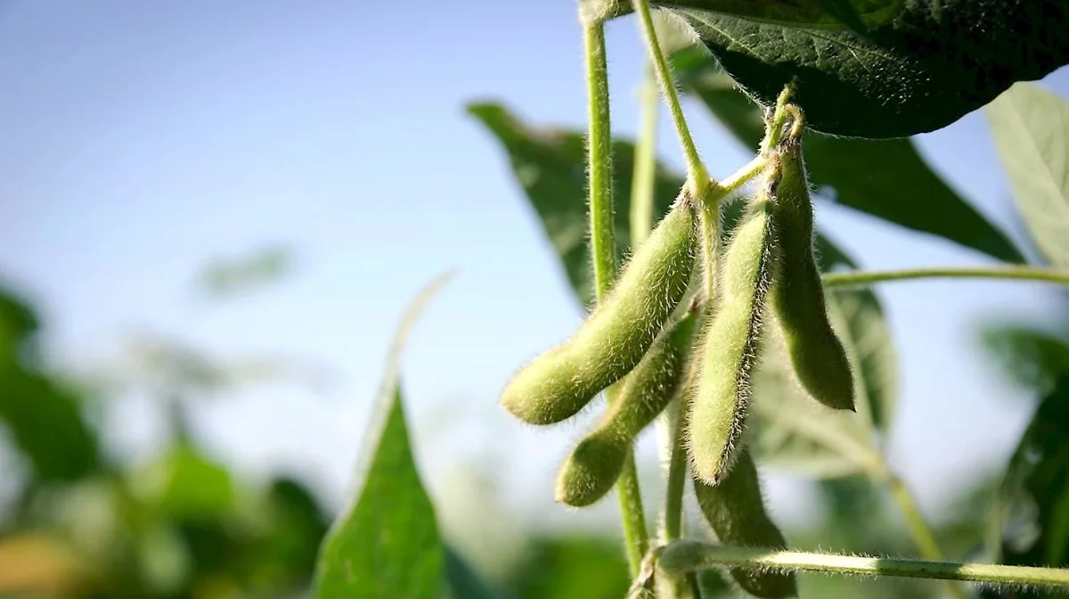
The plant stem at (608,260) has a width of 3 millimeters.
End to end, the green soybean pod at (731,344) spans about 45 millimeters.
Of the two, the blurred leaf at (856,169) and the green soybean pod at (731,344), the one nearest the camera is the green soybean pod.
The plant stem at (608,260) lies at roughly 237 millimeters from the camera.
